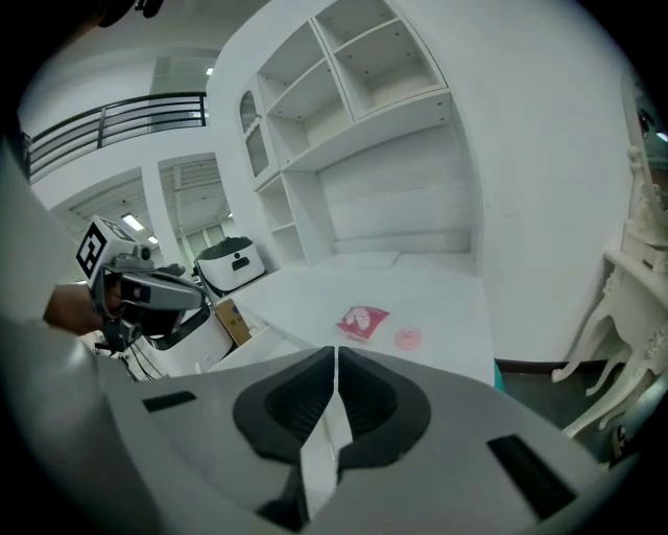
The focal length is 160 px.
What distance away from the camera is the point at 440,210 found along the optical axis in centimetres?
54.5

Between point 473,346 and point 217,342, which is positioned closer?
point 473,346

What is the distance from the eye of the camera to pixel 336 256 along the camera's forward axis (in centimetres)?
88.8

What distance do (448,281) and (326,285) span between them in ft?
1.333

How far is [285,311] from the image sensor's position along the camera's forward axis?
1.573 ft

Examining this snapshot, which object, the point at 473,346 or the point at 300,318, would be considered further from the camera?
the point at 300,318

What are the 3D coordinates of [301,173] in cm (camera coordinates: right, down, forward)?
(-17.7, -49.0, 73.0)

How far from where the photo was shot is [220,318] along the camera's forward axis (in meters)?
0.922

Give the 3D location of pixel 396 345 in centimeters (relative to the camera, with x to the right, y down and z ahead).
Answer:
(11.3, 14.2, 26.7)

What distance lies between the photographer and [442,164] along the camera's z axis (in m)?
0.467

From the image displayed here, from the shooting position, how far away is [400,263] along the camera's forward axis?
0.602 meters

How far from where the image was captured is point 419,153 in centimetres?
49.8

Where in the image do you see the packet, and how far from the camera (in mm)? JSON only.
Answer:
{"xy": [361, 322], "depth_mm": 304}

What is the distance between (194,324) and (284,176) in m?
1.188

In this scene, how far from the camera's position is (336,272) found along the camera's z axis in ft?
2.247

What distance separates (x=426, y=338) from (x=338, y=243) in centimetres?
74.1

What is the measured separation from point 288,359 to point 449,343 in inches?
11.22
